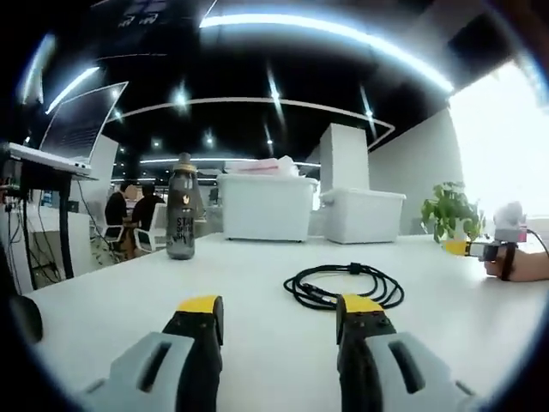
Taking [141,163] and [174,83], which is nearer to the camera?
[174,83]

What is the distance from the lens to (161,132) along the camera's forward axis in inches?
140.55

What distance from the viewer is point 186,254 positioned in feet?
1.204

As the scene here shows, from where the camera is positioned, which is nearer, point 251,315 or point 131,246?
point 251,315

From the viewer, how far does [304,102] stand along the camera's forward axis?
262.0 centimetres

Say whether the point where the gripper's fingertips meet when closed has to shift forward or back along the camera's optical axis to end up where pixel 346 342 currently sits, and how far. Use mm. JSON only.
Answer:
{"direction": "back", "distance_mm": 64}

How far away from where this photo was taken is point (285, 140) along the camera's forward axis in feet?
14.402

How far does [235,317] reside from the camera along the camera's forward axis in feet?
0.536

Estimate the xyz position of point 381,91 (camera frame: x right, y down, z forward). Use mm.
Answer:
(1628, -1905, 2131)

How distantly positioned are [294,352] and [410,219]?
11.381 ft

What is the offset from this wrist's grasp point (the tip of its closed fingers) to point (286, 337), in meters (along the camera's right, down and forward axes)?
(0.008, 0.065, 0.008)

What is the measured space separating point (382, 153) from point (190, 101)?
4.217m

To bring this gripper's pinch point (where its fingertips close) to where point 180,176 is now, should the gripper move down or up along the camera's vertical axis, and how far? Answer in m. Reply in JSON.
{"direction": "up", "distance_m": 0.126}

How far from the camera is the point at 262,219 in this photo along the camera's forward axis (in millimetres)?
753

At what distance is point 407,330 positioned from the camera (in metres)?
0.114

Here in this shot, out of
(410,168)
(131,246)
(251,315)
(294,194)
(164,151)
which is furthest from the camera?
(164,151)

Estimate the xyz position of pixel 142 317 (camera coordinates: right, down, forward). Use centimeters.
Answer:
(-13.8, 10.8, 11.6)

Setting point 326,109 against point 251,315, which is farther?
point 326,109

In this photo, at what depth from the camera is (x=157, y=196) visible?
2.025 meters

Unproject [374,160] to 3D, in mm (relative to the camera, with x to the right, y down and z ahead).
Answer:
(2362, -1214, 4014)

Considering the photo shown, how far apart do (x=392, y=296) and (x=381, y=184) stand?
417.8 centimetres

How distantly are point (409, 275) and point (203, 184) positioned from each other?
6834mm

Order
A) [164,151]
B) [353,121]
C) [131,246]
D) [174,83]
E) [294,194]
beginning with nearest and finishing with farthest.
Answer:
[294,194] < [131,246] < [174,83] < [353,121] < [164,151]

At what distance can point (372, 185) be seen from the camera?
406.3 centimetres

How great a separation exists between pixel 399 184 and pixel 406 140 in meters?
0.915

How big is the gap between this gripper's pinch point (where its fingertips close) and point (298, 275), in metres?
0.181

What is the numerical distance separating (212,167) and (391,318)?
603.2 cm
